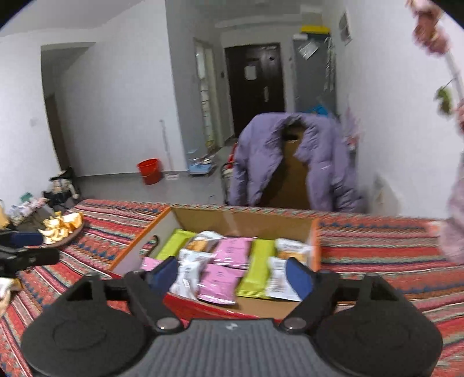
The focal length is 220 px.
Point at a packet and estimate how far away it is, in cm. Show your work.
Position in the image: (219, 280)
Endpoints: (201, 281), (235, 288)
Size in pixels = sqrt((235 - 201)^2 + (288 - 281)^2) = 35 px
Physical size: about 5.7 cm
Depth = focal length * physical size / size in pixels = 220 * 5.7 / 35 = 35.8 cm
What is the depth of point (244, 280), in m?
0.347
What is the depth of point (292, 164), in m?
1.066
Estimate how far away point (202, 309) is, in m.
0.258
